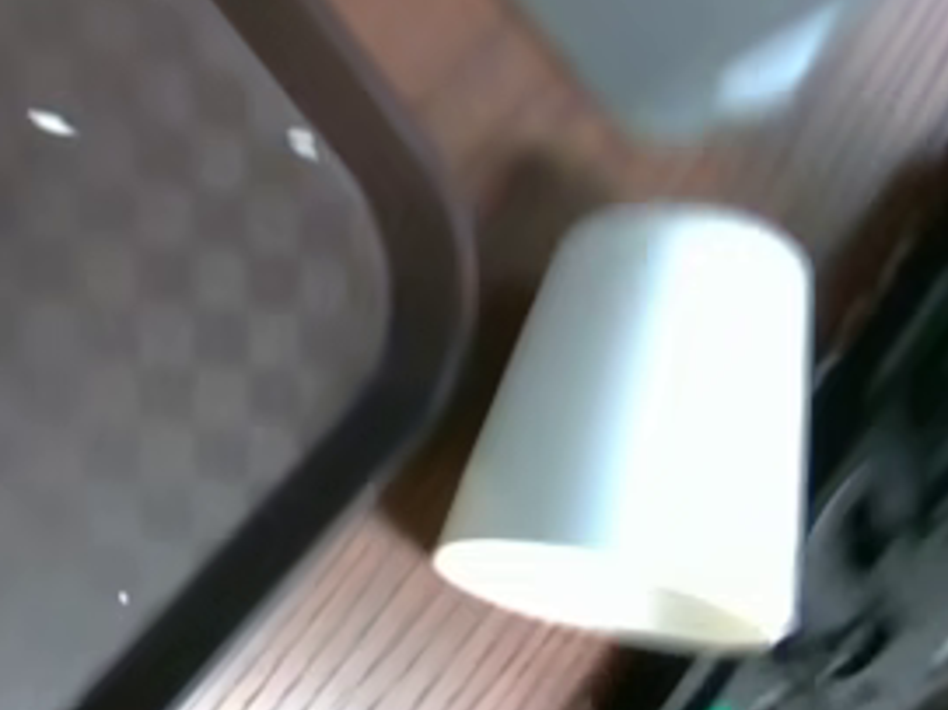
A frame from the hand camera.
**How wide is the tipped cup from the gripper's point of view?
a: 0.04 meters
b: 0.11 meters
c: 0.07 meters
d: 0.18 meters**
c

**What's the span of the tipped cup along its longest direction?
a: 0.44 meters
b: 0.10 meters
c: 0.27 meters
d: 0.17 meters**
b

